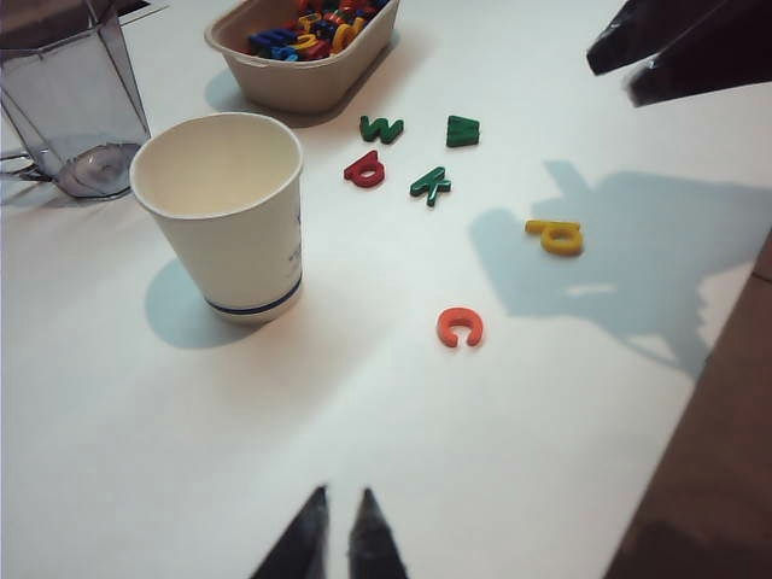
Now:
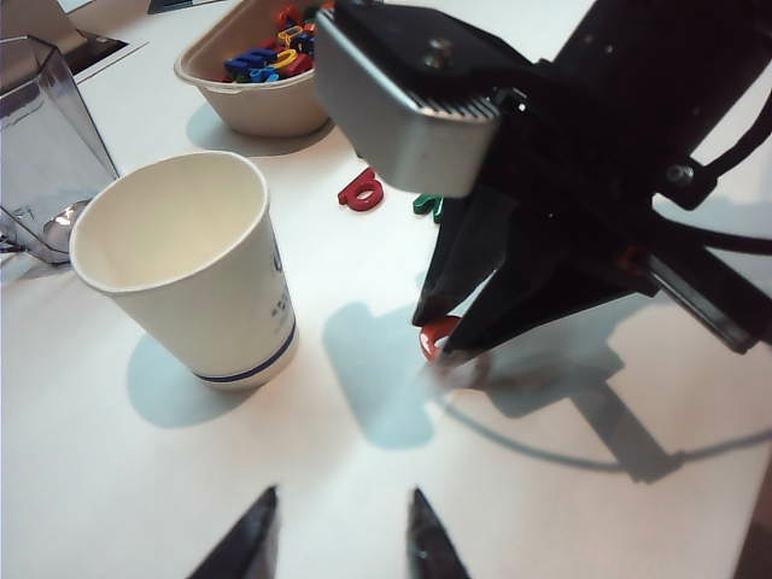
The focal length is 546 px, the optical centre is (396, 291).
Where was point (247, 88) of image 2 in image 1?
[273, 64]
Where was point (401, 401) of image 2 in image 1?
[387, 347]
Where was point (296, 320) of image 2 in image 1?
[302, 269]
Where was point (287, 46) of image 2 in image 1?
[307, 30]
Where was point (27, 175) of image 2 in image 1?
[72, 111]
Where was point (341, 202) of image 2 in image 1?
[346, 177]
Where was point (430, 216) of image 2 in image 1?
[424, 199]
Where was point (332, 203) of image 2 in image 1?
[338, 177]
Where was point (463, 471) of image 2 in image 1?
[434, 405]
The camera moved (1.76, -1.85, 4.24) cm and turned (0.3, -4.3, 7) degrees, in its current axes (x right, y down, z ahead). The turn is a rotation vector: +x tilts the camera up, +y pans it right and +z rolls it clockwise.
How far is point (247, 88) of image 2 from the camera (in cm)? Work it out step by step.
Same point in image 1: (273, 64)
Lens distortion: small
Without the rotation = (273, 64) rotated by (-0.3, 4.3, -7) degrees = (290, 85)
Shift in x = 290 - 247 = 43 px
Pixels from centre = 290 - 396 = -106 px
Depth = (focal length * move right - pixels from centre * move ahead) / shift = (546 * 1.76 - (-106) * 4.24) / 43 = (960.96 - (-449.44)) / 43 = 1410.4 / 43 = 32.8 cm
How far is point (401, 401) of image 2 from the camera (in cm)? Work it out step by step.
Same point in image 1: (387, 347)
Lens distortion: small
Without the rotation = (387, 347) rotated by (-0.3, 4.3, -7) degrees = (435, 348)
Shift in y = 348 - 401 = -53 px
Pixels from centre = 348 - 291 = 57 px
Depth = (focal length * move down - pixels from centre * move ahead) / shift = (546 * (-1.85) - 57 * 4.24) / (-53) = (-1010.1 - 241.68) / (-53) = -1251.78 / (-53) = 23.6 cm
